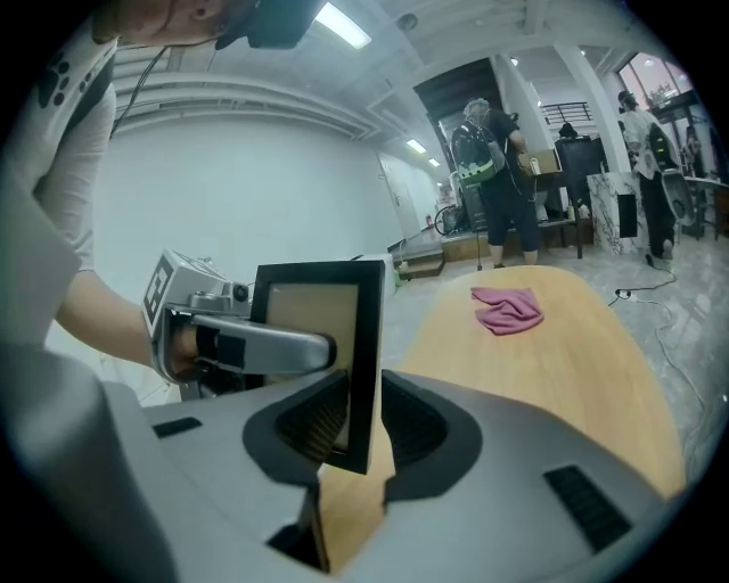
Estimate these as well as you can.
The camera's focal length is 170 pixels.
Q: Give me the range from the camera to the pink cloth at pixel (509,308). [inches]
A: 13.0 inches
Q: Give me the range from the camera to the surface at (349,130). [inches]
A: 86.7 inches
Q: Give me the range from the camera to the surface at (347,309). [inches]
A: 4.4 inches
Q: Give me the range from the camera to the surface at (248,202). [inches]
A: 51.4 inches
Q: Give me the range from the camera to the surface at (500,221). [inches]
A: 42.5 inches
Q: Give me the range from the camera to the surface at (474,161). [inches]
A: 32.9 inches
